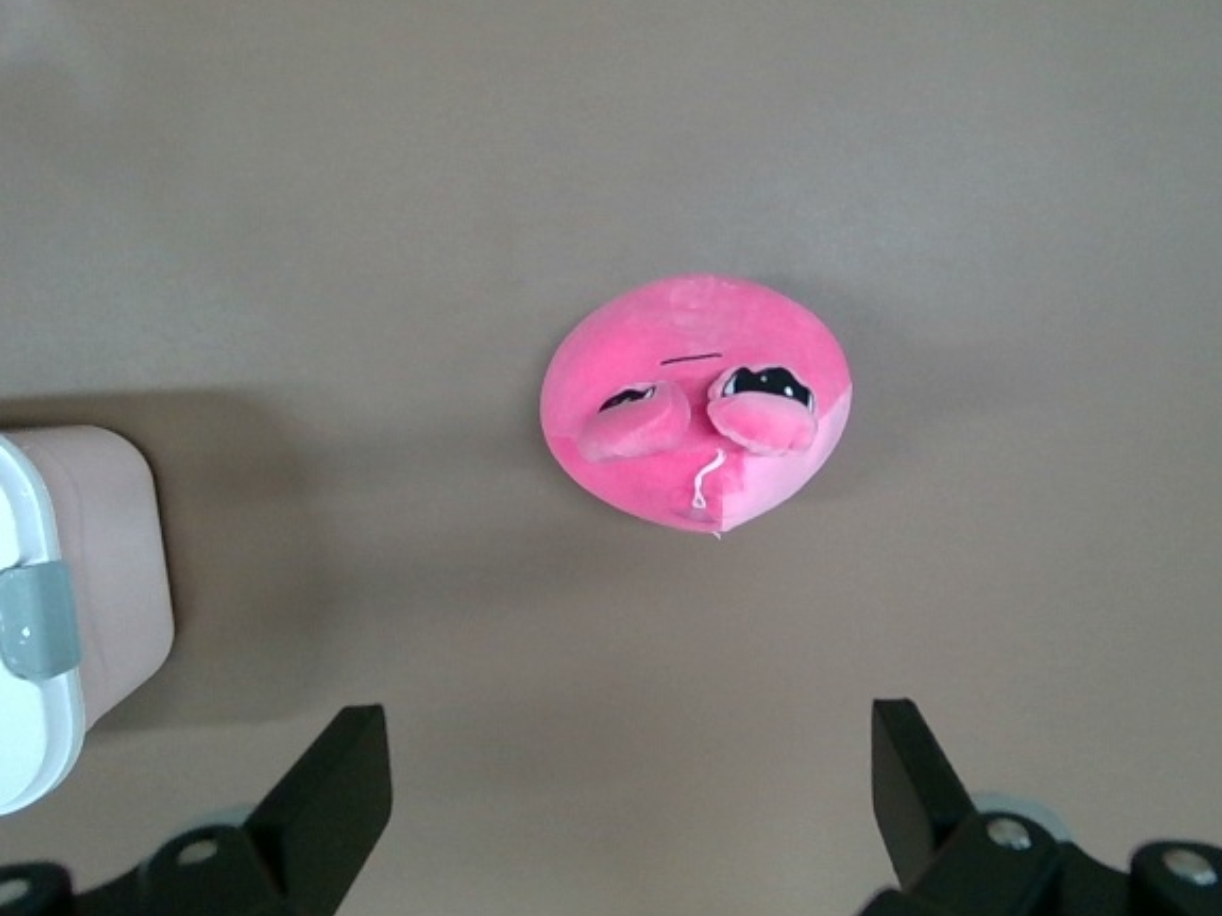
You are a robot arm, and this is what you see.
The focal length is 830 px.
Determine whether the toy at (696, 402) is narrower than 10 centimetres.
no
